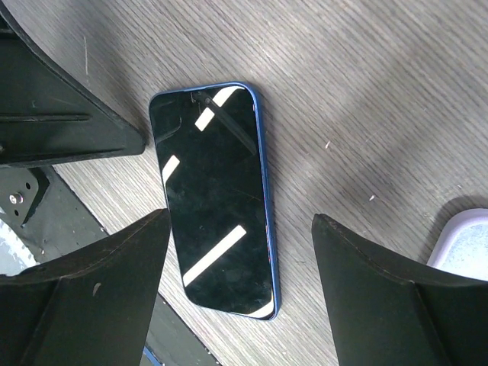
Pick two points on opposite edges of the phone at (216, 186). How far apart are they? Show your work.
Real size ≈ 14.4 cm
Edge pixels: (201, 86), (236, 313)
Size in the image = sqrt((236 - 201)^2 + (313 - 86)^2) = 230 px
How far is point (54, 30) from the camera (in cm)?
20.3
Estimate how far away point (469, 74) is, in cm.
11.9
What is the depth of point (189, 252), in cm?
19.9
